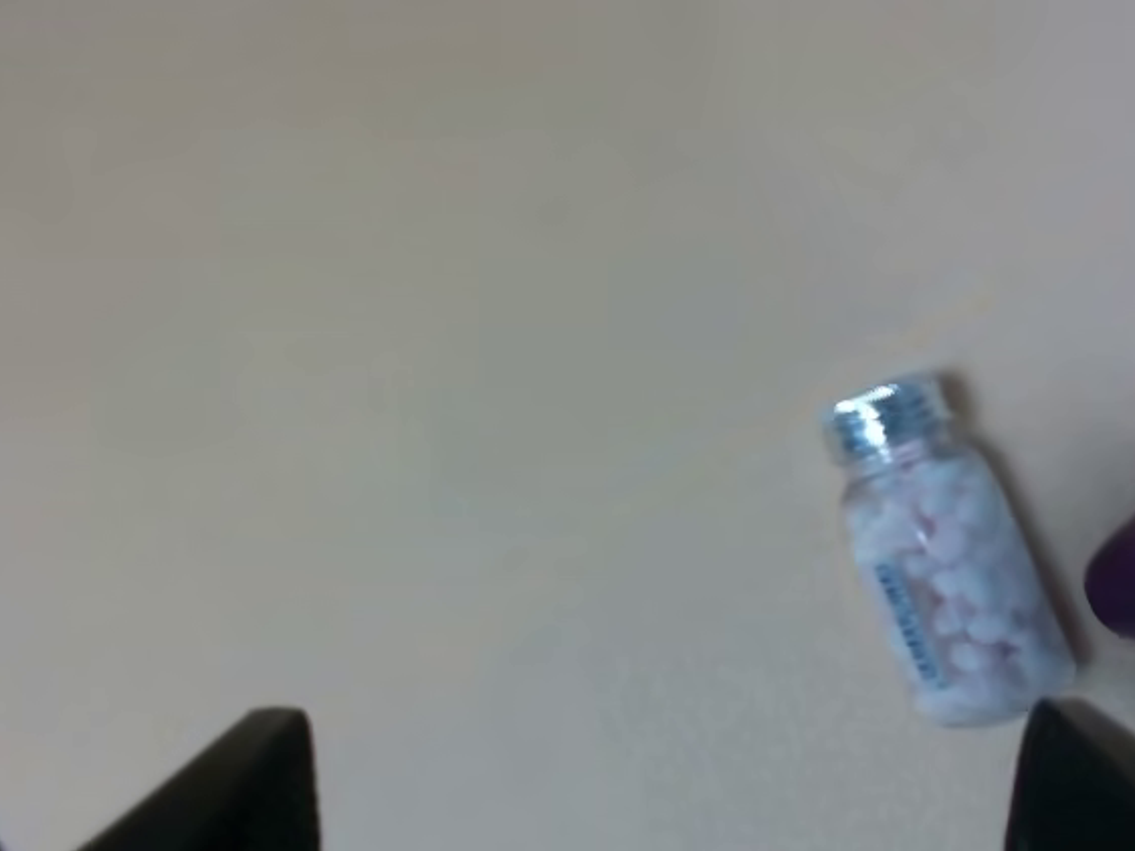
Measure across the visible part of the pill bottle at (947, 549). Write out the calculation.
Actual span: about 4.0 cm
Endpoints: (864, 587), (1017, 519)
Span in the image = sqrt((1017 - 864)^2 + (587 - 519)^2) = 167 px
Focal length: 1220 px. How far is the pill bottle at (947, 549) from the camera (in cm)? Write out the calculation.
Depth = focal length * actual span / span in the image = 1220 * 4.0 / 167 = 29.2 cm
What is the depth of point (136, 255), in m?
0.361
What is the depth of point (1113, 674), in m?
0.307
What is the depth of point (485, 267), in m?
0.338
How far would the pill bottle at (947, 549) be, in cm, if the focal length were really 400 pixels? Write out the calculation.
Depth = focal length * actual span / span in the image = 400 * 4.0 / 167 = 9.6 cm
